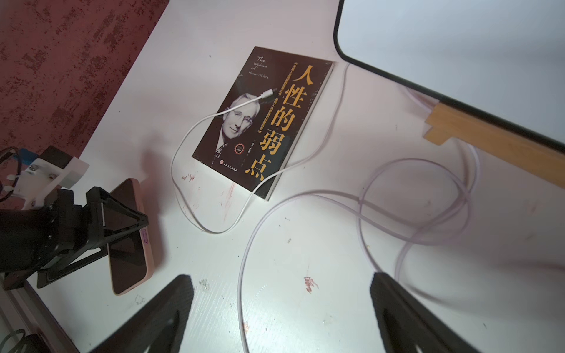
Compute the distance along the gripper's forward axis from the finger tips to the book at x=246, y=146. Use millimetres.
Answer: ~212 mm
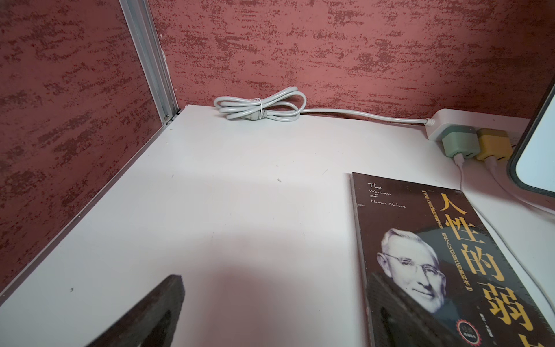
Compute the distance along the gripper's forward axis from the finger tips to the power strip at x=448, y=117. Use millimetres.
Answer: ~281 mm
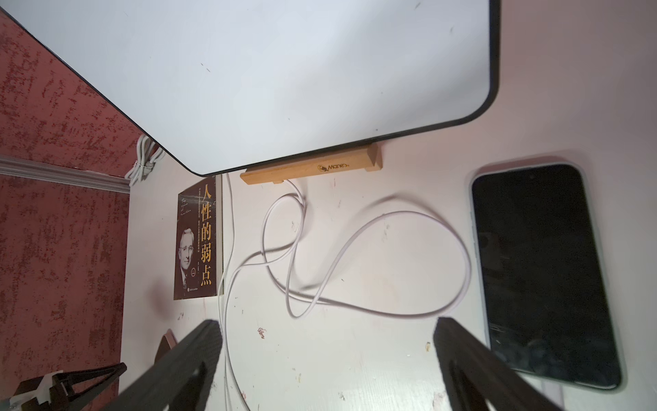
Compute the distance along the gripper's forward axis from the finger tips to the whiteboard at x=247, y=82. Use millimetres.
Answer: ~176 mm
